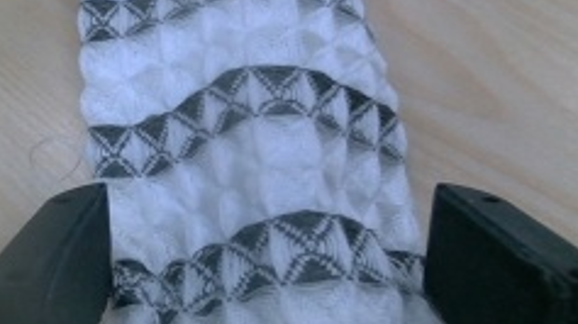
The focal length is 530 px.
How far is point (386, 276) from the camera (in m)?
0.082
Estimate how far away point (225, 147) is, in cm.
9.2
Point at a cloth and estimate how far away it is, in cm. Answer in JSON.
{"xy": [242, 98], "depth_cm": 9.3}
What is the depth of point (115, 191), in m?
0.101
